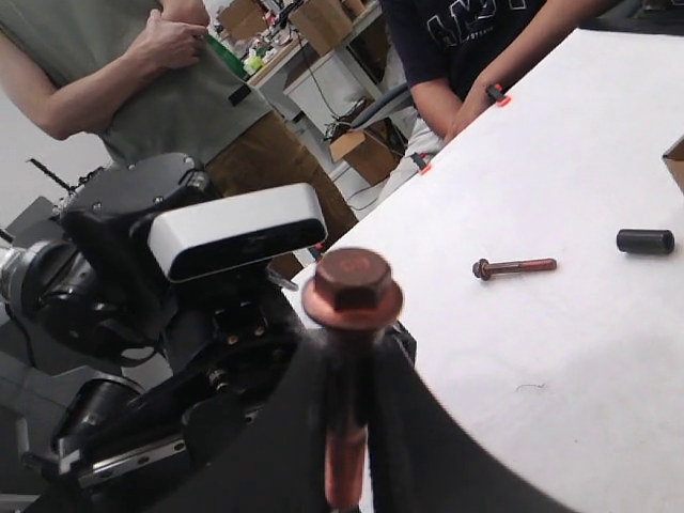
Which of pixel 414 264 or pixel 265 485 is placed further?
pixel 414 264

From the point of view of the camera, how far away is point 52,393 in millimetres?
427

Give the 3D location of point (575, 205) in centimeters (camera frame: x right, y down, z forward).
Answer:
(19.4, -2.3, 44.4)

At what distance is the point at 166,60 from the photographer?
87.4 centimetres

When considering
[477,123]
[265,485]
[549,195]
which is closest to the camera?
[265,485]

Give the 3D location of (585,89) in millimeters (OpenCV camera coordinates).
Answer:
(248, -149, 548)

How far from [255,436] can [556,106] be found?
1.851 ft

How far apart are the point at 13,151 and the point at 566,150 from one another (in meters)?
3.217

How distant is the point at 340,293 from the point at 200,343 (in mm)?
127

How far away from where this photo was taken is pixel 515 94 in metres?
0.634

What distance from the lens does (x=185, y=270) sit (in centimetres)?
18.8

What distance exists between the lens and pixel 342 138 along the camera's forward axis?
196.7 cm

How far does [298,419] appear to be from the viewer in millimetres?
81

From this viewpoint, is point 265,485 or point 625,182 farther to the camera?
point 625,182

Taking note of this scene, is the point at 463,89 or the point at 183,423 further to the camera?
the point at 463,89

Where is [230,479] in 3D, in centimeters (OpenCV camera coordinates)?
(-1.4, 3.0, 6.5)

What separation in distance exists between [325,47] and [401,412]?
6.206ft

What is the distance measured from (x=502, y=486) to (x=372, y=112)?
1.142 metres

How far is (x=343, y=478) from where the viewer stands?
0.398 feet

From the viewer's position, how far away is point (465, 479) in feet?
0.222

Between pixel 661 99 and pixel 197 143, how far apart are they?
28.63 inches

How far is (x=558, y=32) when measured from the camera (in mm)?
786

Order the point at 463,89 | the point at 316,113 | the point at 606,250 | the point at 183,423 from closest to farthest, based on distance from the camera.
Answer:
the point at 183,423 → the point at 606,250 → the point at 463,89 → the point at 316,113
